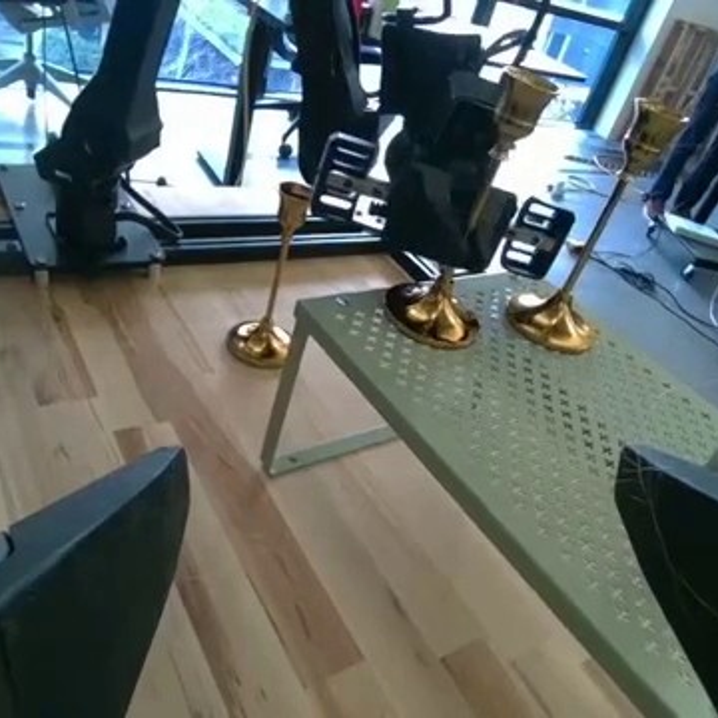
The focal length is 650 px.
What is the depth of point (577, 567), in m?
0.294
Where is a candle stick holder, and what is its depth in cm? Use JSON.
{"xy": [429, 316], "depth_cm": 42.1}
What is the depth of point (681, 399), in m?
0.436
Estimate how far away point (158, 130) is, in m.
0.603
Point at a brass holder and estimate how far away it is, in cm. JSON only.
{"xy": [545, 318], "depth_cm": 45.7}
